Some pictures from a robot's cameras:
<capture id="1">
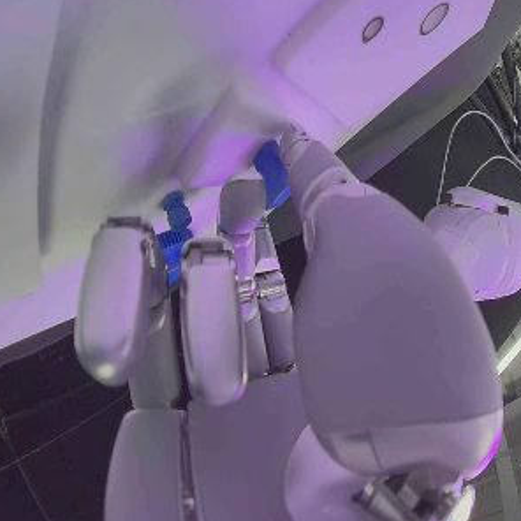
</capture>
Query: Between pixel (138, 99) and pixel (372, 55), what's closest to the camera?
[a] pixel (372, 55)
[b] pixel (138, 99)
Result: b
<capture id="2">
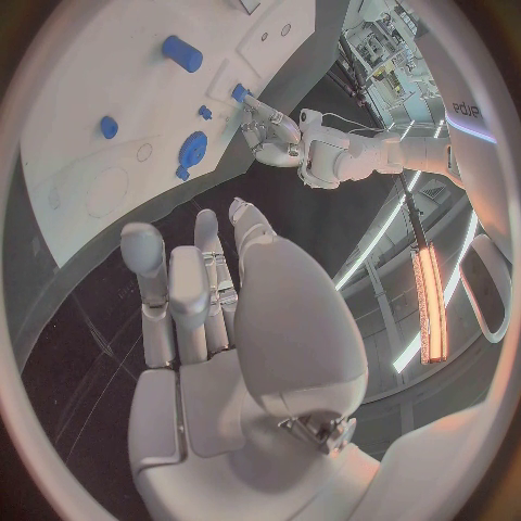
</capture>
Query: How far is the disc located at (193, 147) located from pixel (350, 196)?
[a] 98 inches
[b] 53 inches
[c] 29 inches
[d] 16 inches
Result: b
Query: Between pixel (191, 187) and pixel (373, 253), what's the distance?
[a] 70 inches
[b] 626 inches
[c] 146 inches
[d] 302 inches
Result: c
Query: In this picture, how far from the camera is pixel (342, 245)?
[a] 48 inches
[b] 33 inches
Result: a
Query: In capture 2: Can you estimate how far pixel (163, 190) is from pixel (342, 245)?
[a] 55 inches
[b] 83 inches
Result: a
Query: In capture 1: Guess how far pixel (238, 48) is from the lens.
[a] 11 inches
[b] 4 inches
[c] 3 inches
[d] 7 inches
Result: c
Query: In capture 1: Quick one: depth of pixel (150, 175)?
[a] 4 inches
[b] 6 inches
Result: a
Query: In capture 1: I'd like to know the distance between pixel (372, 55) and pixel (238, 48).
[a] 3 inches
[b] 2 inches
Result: a
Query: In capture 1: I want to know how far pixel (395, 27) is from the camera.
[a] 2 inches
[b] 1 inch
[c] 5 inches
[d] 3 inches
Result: d
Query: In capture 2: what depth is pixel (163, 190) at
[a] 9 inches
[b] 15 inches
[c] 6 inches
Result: a
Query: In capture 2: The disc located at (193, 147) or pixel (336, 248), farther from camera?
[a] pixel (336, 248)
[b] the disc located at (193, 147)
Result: a
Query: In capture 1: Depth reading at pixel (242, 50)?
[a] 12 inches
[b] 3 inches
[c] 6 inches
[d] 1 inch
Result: b
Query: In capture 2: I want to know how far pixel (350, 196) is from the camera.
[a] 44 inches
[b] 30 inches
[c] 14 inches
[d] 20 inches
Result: a
